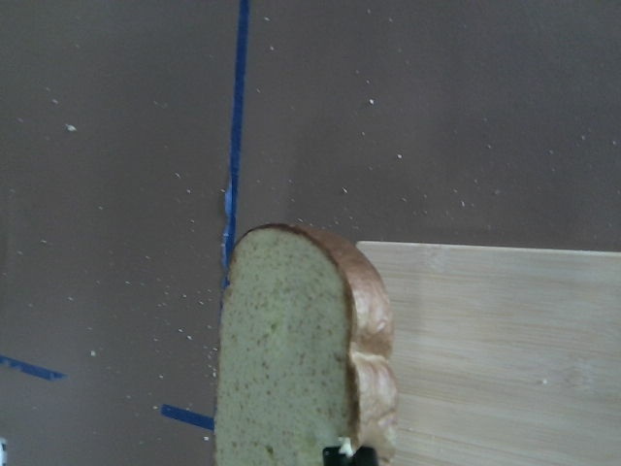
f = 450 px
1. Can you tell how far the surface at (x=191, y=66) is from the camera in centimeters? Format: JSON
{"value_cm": 37.3}
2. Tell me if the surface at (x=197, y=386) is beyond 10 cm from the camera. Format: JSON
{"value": true}
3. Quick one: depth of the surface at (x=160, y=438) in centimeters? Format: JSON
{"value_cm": 38.3}
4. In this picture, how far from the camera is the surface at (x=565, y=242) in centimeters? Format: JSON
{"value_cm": 26.1}
